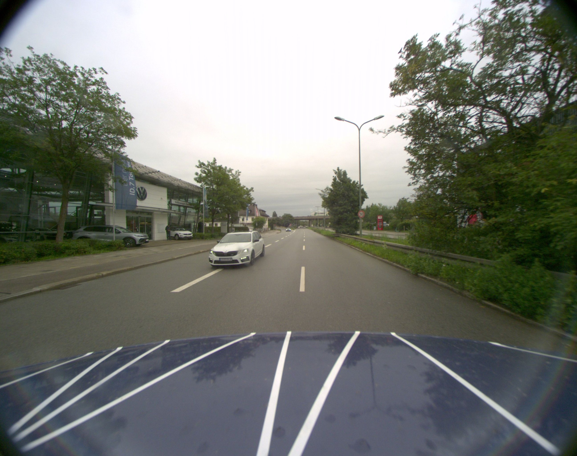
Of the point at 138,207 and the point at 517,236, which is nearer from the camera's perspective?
the point at 517,236

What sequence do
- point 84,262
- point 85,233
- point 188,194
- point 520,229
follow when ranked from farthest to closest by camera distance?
point 188,194 → point 85,233 → point 84,262 → point 520,229

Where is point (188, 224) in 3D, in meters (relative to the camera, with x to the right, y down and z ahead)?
(-16.93, -0.87, 33.95)

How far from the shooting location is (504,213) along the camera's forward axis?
13.2 feet

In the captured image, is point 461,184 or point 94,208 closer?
point 461,184

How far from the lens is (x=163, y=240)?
23127mm

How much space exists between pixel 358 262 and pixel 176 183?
23965 mm

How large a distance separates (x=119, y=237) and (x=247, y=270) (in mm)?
13210

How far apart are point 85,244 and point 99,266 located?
15.9 ft

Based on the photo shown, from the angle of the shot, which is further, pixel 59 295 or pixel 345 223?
pixel 345 223

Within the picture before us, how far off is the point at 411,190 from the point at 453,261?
89.6 inches

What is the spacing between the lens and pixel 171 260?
449 inches

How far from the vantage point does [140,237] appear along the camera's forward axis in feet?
52.1

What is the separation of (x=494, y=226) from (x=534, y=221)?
491 millimetres

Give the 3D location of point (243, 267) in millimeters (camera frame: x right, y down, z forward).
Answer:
(-1995, 1633, 8766)

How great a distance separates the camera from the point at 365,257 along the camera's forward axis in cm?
999

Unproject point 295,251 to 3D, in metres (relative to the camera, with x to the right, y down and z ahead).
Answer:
(0.36, 1.43, 13.56)

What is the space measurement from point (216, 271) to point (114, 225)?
1490cm

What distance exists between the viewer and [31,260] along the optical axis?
30.8ft

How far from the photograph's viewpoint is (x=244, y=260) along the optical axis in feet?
26.1

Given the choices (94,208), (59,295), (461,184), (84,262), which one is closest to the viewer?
(461,184)

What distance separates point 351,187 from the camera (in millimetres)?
22051

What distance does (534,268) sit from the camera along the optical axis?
11.0 ft
